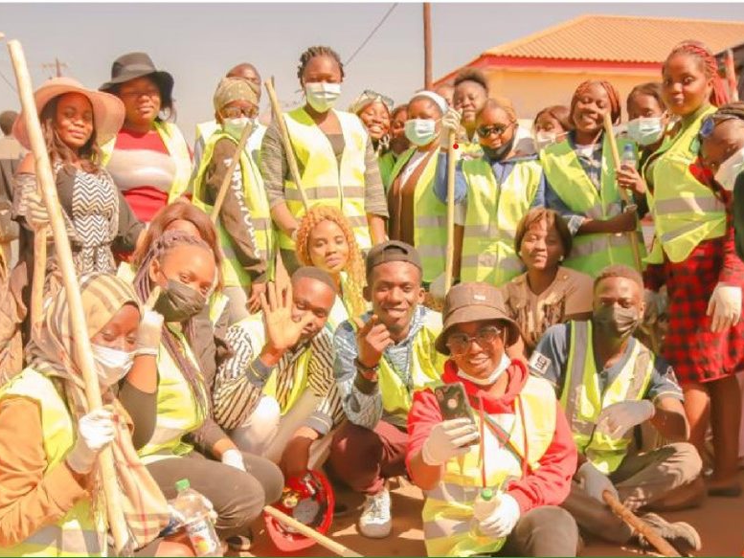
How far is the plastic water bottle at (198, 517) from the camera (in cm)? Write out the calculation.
Edge pixels: (180, 479), (215, 556)
Real span ≈ 26.6 cm
Apparent span = √((215 − 180)² + (556 − 479)²) = 85 px
Focal length ≈ 890 px
Distance from the camera = focal length × real span / apparent span = 890 × 26.6 / 85 = 278.5 cm
